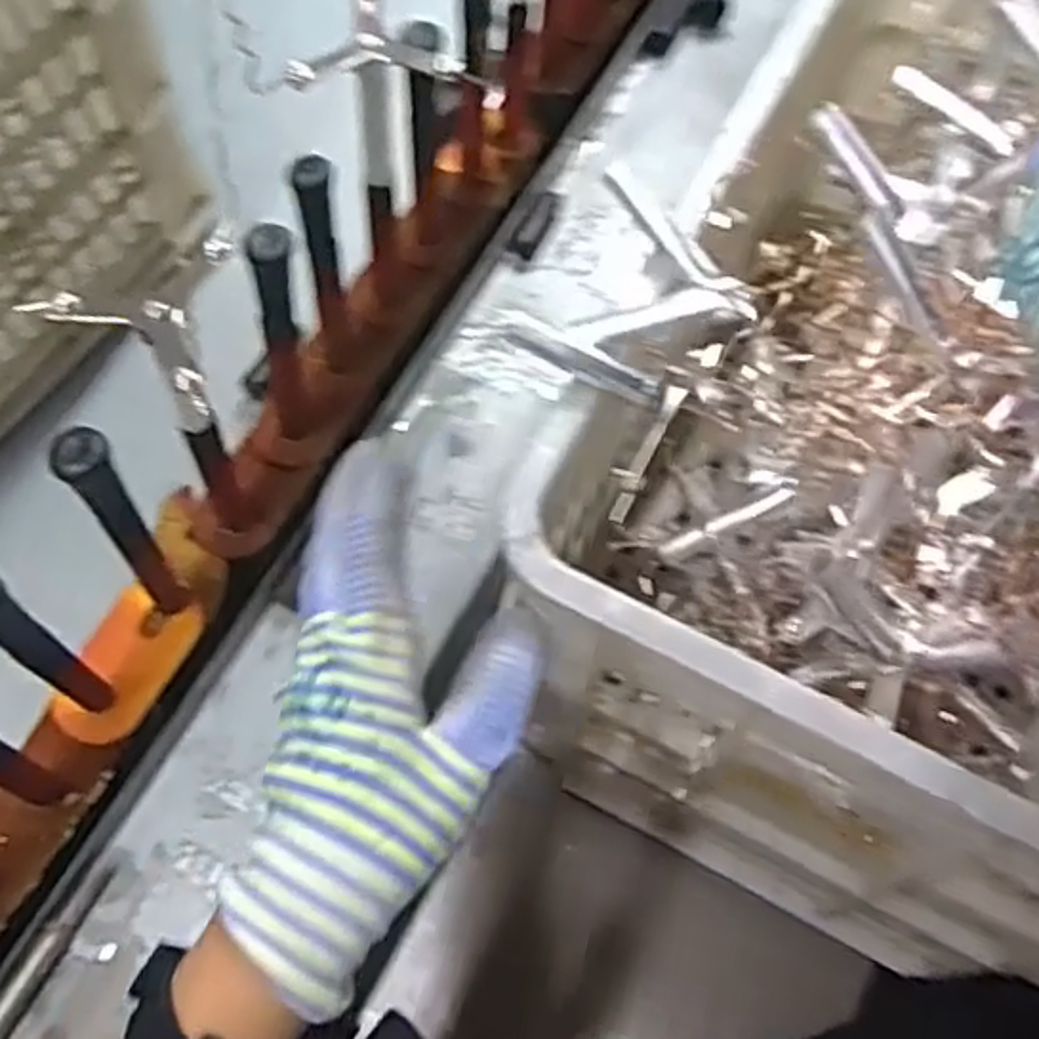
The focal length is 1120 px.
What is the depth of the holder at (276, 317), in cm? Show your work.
Edge pixels: (265, 223), (288, 436)
Actual size ≈ 10.1 cm
Size in pixels = √((288 - 265)² + (436 - 223)²) = 214 px
Depth = focal length × actual size / size in pixels = 1120 × 10.1 / 214 = 52.9 cm
